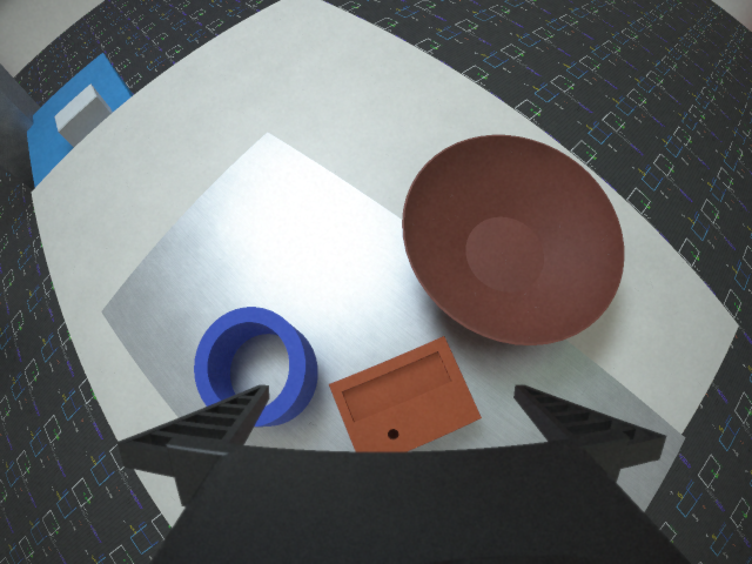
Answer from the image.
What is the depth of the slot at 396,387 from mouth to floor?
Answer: 0.2 in
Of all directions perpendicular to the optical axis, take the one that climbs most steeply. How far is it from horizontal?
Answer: 20 deg
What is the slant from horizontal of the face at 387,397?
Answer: 0 deg
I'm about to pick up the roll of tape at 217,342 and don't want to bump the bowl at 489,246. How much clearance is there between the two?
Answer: 4.2 in
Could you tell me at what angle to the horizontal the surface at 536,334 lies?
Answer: 51 deg
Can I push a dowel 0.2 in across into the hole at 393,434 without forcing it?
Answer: yes
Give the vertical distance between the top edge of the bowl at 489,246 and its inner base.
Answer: 2.3 in
